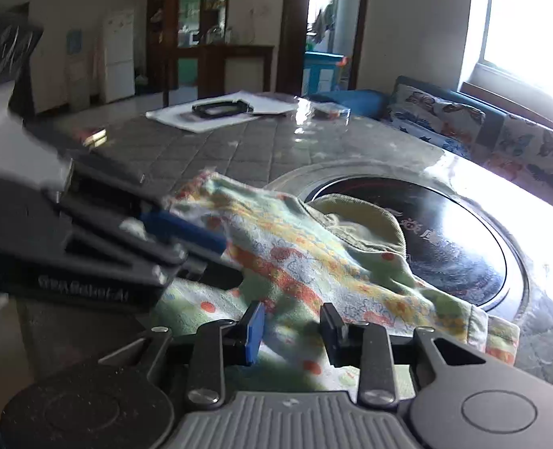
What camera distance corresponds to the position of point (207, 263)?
152mm

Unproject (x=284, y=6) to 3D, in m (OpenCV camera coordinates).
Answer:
(0.041, -1.993, 2.187)

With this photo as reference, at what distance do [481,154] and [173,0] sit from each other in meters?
4.569

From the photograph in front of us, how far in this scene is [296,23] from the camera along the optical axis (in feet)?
7.567

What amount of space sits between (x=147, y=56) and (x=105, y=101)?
110.9 cm

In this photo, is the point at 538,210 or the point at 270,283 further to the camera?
the point at 538,210

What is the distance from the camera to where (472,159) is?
1.452m

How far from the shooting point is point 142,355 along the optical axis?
2.97 inches

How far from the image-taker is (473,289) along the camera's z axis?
21.6 cm

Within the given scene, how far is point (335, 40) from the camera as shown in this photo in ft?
11.999

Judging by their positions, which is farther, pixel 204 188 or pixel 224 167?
pixel 224 167

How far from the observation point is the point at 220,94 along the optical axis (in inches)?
124.22

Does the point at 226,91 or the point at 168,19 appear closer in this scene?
the point at 226,91

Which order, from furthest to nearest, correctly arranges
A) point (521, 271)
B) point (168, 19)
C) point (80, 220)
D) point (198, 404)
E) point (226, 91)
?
point (168, 19), point (226, 91), point (521, 271), point (80, 220), point (198, 404)

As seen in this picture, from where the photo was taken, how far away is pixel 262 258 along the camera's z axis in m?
0.195

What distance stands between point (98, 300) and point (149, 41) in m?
5.316

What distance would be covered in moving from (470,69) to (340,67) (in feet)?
6.598

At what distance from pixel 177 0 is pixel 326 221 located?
194.86 inches

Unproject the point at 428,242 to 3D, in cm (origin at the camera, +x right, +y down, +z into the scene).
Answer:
(15.1, 1.7, 26.8)

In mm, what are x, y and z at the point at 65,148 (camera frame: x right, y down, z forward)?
(-120, -44, 135)

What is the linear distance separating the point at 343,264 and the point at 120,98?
4.727 metres

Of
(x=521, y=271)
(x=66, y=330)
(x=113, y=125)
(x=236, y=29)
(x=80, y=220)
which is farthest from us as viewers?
(x=236, y=29)

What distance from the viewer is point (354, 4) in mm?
3239
